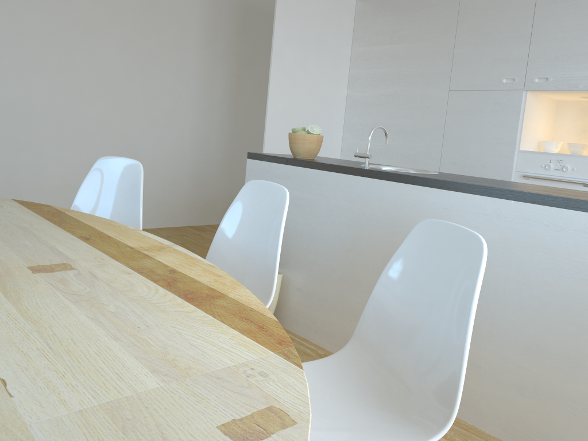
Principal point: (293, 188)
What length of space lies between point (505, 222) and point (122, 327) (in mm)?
1521

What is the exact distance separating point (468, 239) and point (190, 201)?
455 cm

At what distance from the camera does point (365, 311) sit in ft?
4.64

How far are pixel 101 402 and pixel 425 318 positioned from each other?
2.73 feet

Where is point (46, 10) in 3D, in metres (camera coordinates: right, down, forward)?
(-2.08, -1.50, 4.27)

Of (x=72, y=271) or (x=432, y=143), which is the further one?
(x=432, y=143)

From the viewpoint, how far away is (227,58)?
5.53 m

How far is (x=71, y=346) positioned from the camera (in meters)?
0.78

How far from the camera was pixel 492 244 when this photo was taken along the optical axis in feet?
6.43

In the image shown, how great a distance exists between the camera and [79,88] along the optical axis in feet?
14.9

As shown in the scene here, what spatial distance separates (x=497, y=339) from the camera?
6.39 feet

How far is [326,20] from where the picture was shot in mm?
4583

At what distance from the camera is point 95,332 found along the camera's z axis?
0.84m

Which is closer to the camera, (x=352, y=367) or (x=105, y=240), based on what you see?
(x=352, y=367)

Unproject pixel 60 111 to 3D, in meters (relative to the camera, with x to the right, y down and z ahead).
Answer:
(-2.05, -0.67, 4.46)

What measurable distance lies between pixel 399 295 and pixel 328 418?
1.19 feet

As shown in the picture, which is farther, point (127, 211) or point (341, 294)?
point (341, 294)

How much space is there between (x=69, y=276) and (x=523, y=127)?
3.43 metres

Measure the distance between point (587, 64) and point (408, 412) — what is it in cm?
306

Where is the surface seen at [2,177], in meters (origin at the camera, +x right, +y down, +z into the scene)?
(-2.43, -0.09, 4.22)

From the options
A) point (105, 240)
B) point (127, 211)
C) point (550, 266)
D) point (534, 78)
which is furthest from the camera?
point (534, 78)

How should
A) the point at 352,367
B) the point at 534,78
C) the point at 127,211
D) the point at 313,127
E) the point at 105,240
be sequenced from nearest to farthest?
the point at 352,367 → the point at 105,240 → the point at 127,211 → the point at 313,127 → the point at 534,78

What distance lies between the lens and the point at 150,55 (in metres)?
4.94
